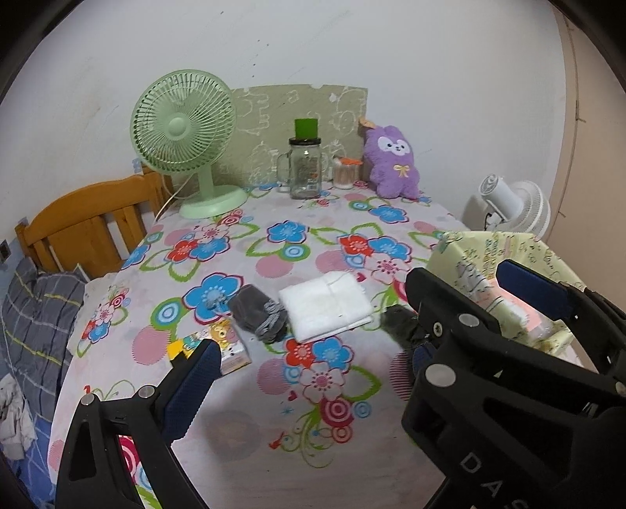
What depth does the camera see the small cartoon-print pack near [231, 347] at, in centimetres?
20.5 cm.

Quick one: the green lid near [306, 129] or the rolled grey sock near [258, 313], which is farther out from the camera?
The green lid.

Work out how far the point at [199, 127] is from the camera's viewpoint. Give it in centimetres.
33.3 cm.

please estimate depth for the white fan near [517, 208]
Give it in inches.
22.4 in.

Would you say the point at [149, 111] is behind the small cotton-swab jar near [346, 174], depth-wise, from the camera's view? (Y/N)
N.

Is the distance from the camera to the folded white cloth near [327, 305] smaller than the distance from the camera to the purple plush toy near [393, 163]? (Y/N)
Y.

